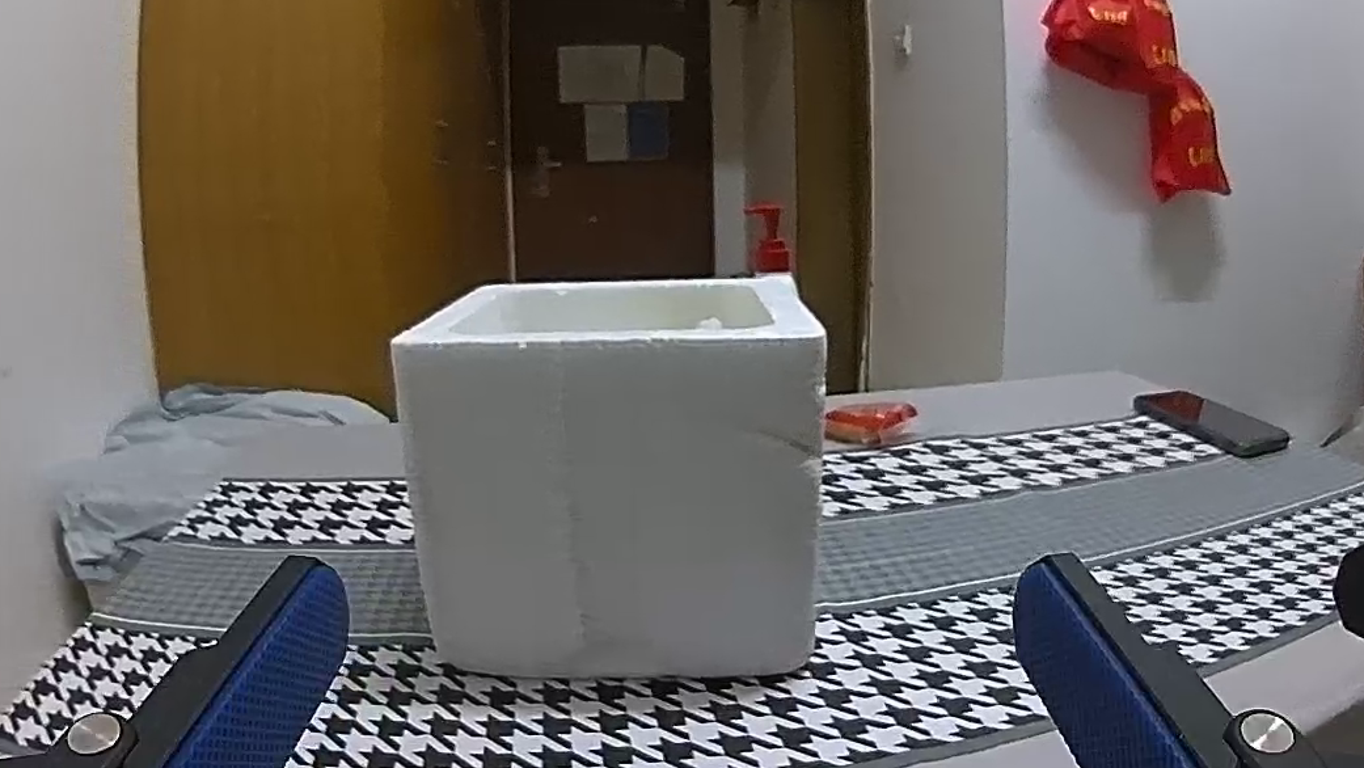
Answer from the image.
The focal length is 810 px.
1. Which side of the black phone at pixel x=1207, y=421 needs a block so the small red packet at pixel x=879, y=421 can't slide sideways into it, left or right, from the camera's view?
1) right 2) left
2) left
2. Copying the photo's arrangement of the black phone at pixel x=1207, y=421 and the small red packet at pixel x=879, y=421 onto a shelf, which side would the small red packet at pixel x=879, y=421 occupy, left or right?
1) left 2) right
1) left
